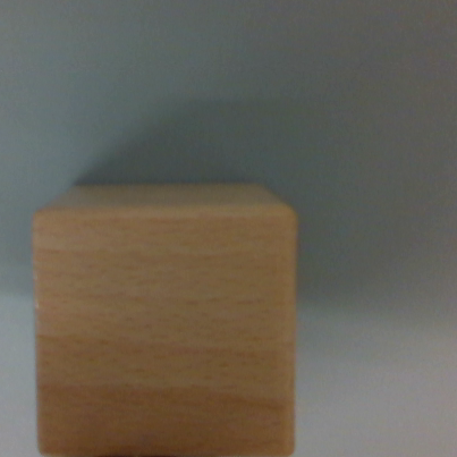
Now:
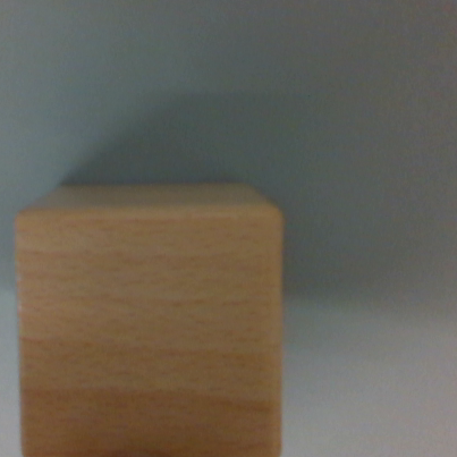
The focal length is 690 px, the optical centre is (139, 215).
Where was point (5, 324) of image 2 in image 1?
[15, 96]
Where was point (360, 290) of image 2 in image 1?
[387, 53]
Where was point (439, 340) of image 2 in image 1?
out of view
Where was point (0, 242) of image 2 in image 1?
[10, 4]
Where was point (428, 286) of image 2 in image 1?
out of view
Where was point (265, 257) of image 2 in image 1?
moved
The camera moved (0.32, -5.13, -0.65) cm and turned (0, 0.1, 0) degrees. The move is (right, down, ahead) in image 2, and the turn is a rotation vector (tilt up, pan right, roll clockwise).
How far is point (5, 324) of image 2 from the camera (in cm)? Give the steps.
Match in image 1: (15, 96)
Lens distortion: small
Without the rotation = (15, 96) rotated by (0, -0.1, 0) degrees = (14, 96)
Shift in y = 96 − 324 = -228 px
Pixels from centre = 96 − 215 = -119 px
Depth = (focal length × move down − pixels from centre × move ahead) / shift = (690 × (-5.13) − (-119) × (-0.65)) / (-228) = (-3539.7 − 77.35) / (-228) = -3617.05 / (-228) = 15.9 cm
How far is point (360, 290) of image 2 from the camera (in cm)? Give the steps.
Match in image 1: (387, 53)
Lens distortion: small
Without the rotation = (387, 53) rotated by (0, -0.1, 0) degrees = (386, 53)
Shift in y = 53 − 290 = -237 px
Pixels from centre = 53 − 215 = -162 px
Depth = (focal length × move down − pixels from centre × move ahead) / shift = (690 × (-5.13) − (-162) × (-0.65)) / (-237) = (-3539.7 − 105.3) / (-237) = -3645 / (-237) = 15.4 cm
